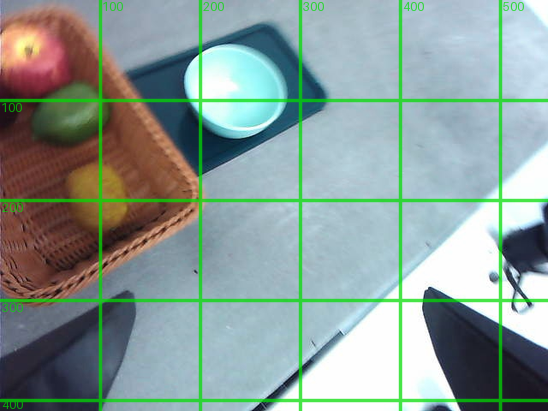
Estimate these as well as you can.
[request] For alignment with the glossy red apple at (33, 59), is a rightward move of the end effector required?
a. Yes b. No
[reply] b.
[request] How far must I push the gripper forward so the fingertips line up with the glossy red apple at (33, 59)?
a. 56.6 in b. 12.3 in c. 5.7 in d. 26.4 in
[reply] b.
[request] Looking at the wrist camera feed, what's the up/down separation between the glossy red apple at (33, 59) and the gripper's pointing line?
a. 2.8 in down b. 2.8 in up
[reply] b.
